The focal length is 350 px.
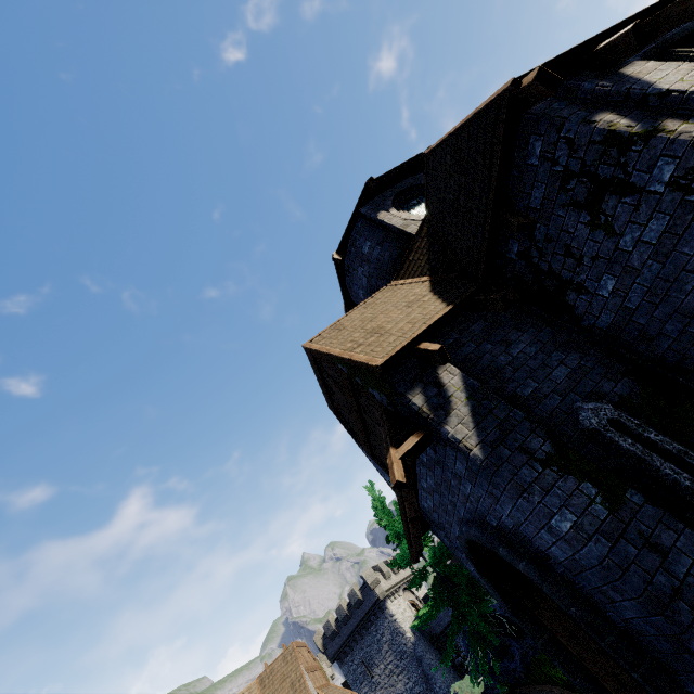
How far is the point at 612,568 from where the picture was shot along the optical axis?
143 inches

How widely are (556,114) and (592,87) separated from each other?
1.64 feet

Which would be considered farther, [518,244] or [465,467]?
[518,244]

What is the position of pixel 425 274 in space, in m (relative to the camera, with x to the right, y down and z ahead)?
(1.92, -1.76, 8.47)

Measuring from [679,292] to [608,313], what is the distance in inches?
36.7

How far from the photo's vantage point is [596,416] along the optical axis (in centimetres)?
477

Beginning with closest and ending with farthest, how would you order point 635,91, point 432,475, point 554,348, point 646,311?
point 635,91
point 646,311
point 554,348
point 432,475

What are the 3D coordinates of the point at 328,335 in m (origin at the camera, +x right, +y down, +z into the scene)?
(-0.47, -0.28, 8.53)

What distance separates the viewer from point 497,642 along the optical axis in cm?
1319

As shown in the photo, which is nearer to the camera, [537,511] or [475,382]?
[537,511]

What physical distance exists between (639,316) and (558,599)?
159 inches

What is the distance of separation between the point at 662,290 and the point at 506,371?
2179 millimetres

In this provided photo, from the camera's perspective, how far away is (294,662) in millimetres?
22844

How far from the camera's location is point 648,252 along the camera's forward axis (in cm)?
437

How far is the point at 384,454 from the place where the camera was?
9242 mm

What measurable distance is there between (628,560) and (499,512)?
1682 mm

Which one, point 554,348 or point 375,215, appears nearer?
point 554,348

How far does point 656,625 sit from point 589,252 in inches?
174

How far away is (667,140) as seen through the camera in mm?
3666

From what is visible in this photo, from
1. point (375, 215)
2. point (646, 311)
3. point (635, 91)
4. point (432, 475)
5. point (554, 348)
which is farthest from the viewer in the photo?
point (375, 215)

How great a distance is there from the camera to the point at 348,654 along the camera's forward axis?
39812 millimetres

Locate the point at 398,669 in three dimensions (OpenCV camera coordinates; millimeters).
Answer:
(5450, 34137, 36719)

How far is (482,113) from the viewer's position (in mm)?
4828
